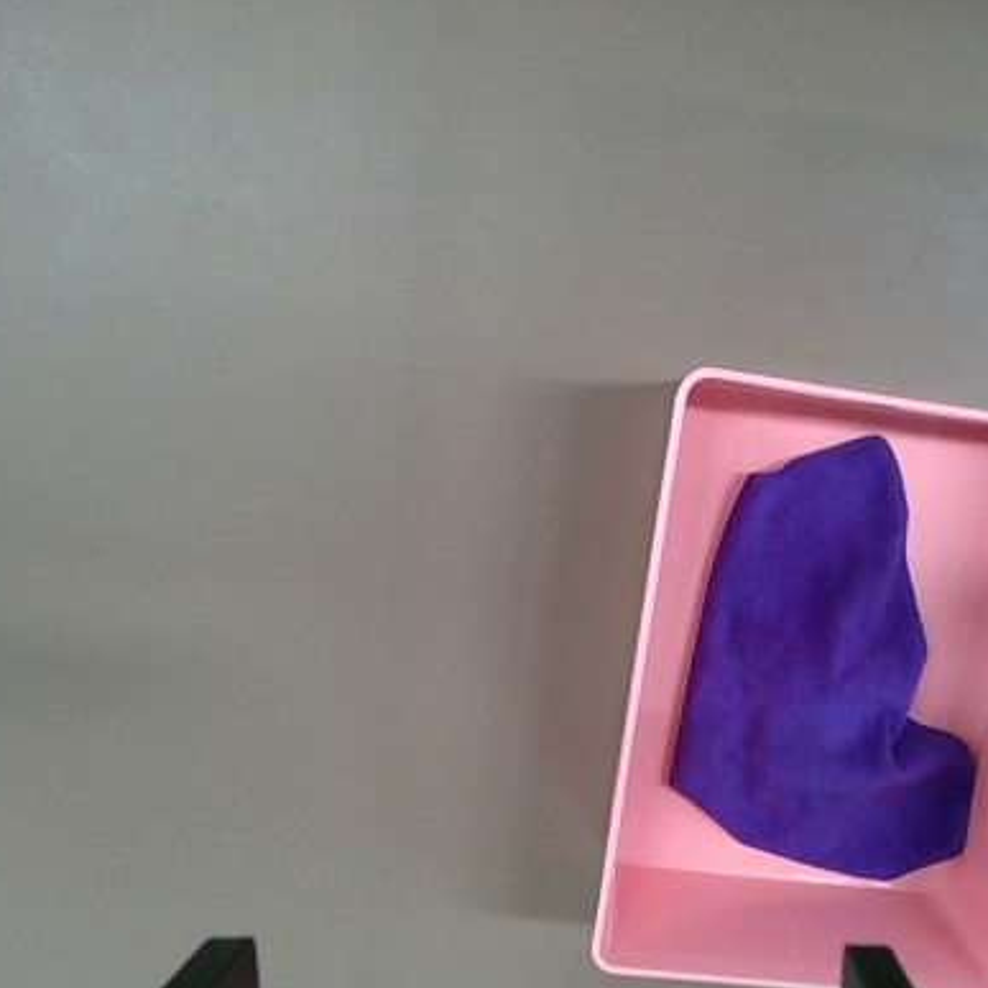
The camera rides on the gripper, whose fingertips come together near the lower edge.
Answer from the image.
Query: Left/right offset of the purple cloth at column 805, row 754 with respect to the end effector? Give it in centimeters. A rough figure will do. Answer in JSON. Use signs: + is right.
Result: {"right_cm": 12}
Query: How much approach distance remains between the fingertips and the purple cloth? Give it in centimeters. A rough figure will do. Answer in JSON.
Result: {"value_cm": 41}
